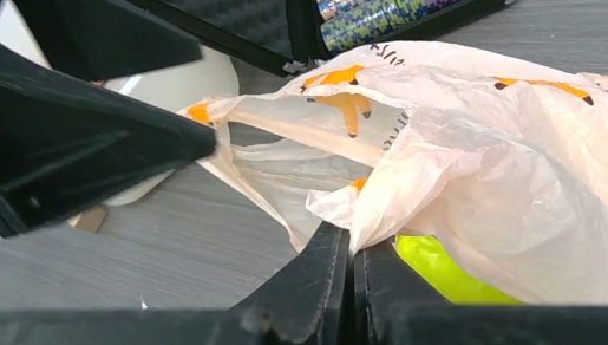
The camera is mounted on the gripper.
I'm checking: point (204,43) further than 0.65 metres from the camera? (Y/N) N.
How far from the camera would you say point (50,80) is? Approx. 0.187 metres.
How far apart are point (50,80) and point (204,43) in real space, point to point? Approx. 0.290 metres.
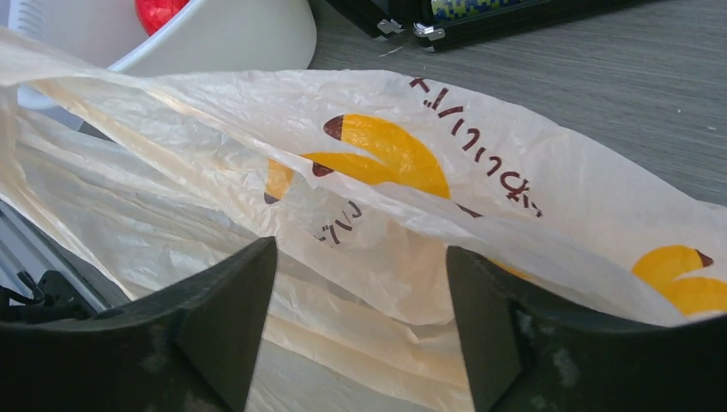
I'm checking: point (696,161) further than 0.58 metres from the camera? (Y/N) N.
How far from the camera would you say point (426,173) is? Approx. 0.121 metres.
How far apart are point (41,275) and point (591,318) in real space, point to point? Approx. 0.620 metres.
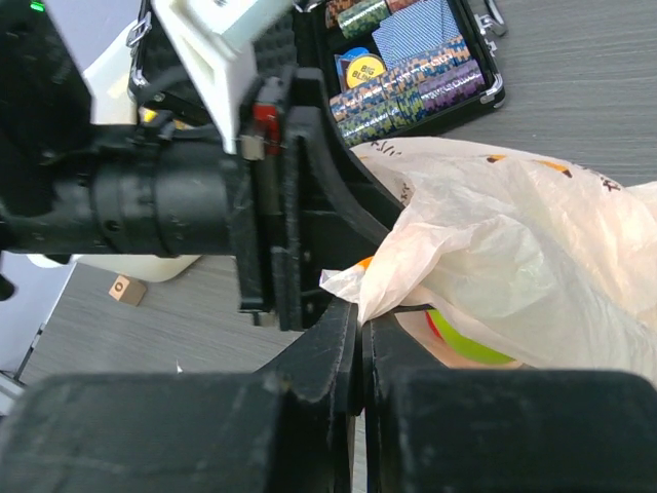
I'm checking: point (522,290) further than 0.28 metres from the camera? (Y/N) N.
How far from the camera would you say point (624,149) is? Approx. 0.384 metres.
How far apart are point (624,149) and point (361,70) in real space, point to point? Approx. 0.321 metres.
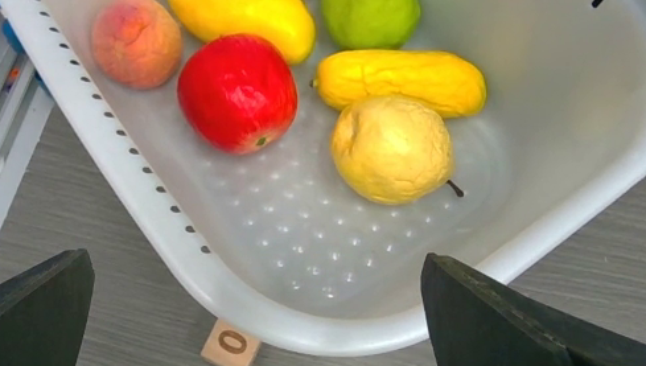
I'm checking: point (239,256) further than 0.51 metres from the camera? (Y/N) N.
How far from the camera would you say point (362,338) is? Approx. 0.238 metres.
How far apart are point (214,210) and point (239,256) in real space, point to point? Approx. 0.039 metres.
